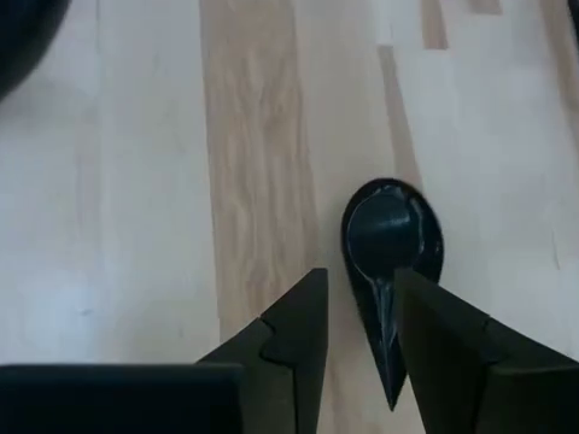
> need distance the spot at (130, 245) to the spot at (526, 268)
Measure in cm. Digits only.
19.3
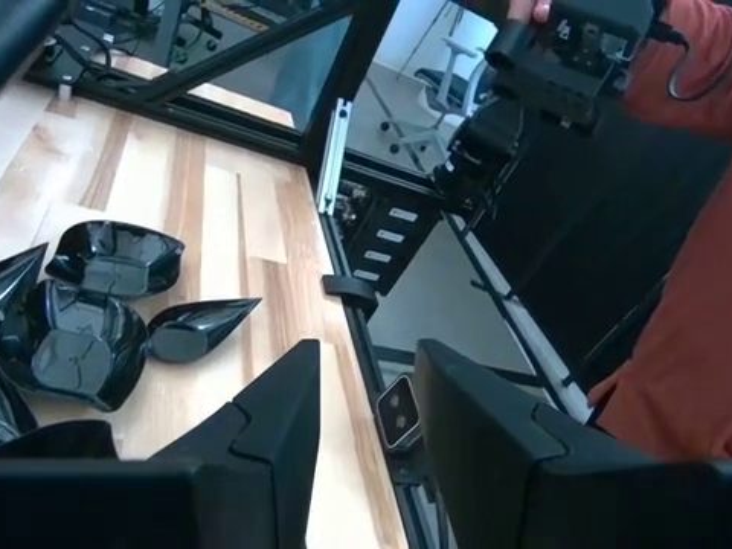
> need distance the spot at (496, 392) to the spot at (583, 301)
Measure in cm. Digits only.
240.2
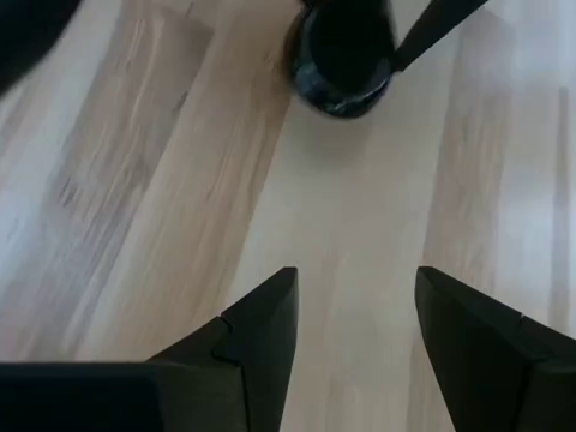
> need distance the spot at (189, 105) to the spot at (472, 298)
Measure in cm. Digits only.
14.2
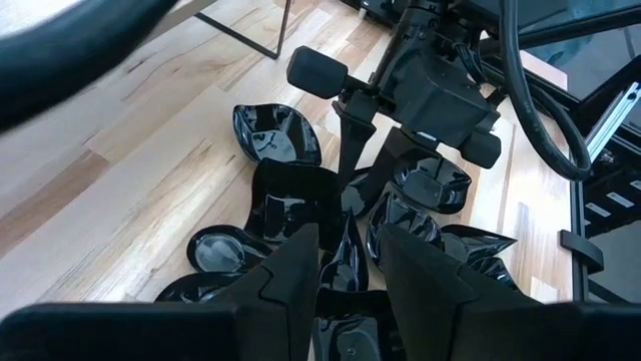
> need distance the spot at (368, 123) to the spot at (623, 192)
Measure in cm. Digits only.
61.2
